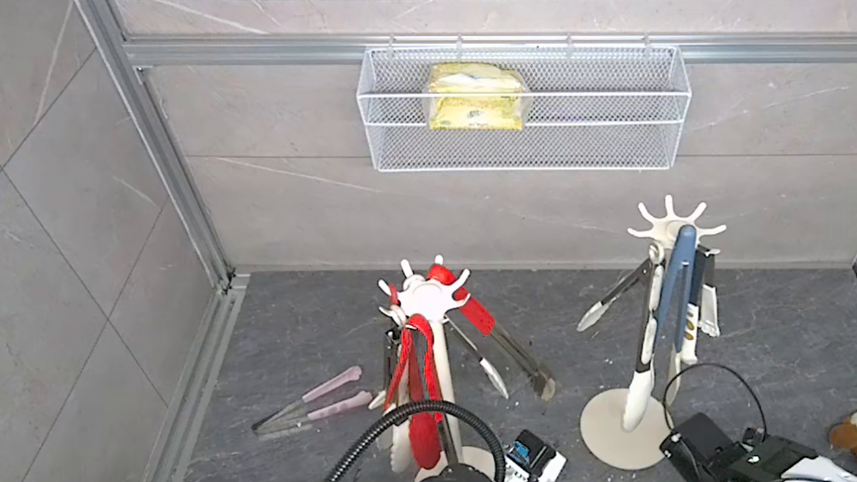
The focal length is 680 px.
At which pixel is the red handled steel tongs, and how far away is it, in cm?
(486, 325), 75.0 cm
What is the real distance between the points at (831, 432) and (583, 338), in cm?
40.2
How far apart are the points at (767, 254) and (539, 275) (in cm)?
42.7
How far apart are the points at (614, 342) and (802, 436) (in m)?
0.321
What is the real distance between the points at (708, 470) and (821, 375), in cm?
49.9
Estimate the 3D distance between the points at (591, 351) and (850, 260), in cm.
55.7
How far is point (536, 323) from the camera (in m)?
1.155
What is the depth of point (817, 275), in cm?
123.3
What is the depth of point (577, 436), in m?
1.015
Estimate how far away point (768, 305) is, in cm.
118.3
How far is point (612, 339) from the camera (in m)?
1.132
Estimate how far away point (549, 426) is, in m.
1.028
